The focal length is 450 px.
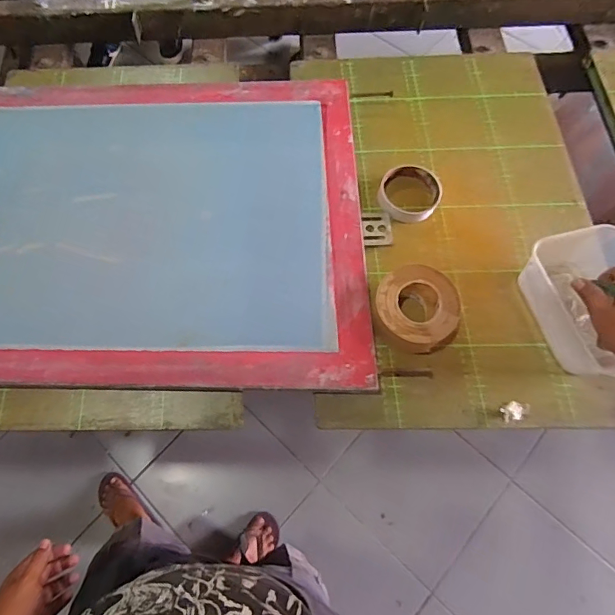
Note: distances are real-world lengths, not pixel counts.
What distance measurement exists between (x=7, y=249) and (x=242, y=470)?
1.006 m

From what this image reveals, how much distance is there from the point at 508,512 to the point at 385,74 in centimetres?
127.3

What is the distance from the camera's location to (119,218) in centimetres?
59.5

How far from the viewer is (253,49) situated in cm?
192.4

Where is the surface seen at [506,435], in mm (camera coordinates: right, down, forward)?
(568, 375, 1473)

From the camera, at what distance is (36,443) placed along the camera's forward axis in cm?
128.0

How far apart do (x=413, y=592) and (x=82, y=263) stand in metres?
1.296

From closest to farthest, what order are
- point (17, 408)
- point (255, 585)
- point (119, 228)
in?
1. point (255, 585)
2. point (17, 408)
3. point (119, 228)

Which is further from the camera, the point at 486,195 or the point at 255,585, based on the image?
the point at 486,195

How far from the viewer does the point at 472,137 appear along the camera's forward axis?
73.2 centimetres

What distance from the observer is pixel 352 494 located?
1.400m

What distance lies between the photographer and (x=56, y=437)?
129.1cm

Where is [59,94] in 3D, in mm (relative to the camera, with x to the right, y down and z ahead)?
(-403, -346, 652)

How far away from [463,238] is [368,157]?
0.182m

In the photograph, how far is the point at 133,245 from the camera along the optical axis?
0.592m

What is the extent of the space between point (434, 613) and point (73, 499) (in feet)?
3.555

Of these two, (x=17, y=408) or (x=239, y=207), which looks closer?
(x=17, y=408)

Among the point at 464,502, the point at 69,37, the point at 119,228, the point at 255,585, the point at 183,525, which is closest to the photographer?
the point at 255,585

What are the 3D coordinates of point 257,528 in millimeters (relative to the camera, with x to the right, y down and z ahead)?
(-155, 632, 1310)

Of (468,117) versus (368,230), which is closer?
(368,230)

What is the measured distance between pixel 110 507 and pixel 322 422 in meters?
1.031

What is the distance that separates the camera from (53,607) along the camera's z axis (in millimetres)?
518

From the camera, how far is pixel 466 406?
58.7cm
